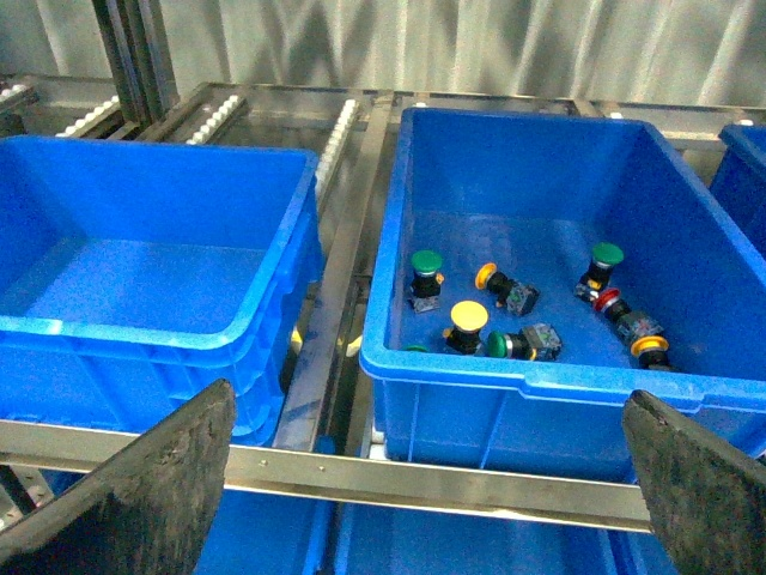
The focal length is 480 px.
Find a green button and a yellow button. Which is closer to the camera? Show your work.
Green button: pixel (607, 254), depth ~ 59.5 cm
Yellow button: pixel (469, 316), depth ~ 53.2 cm
Depths: 53.2 < 59.5
Closer to the camera: yellow button
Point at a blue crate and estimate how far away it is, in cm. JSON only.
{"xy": [576, 200], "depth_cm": 74.8}
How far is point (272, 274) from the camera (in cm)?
42.0
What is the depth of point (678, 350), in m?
0.516
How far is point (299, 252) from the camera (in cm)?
50.7
